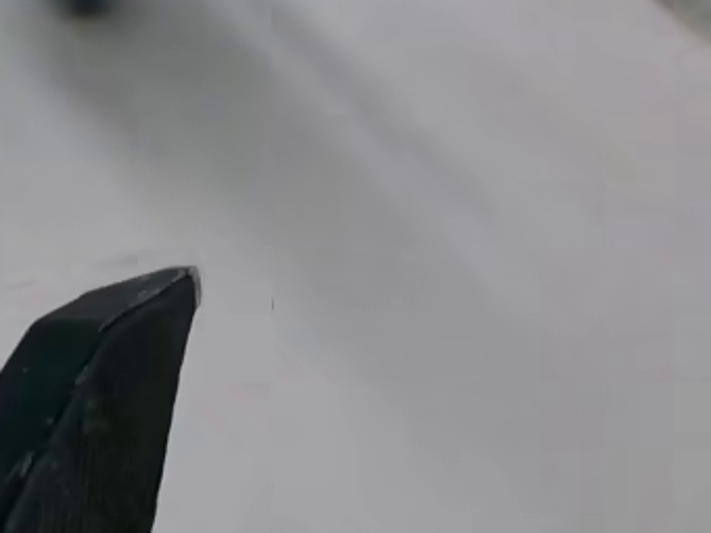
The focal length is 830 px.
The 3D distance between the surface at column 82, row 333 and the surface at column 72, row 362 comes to 0.5 cm.
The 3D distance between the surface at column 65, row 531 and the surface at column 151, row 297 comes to 2.8 cm.
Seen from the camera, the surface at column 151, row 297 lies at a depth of 8.9 cm.
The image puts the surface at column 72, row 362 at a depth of 7.2 cm.
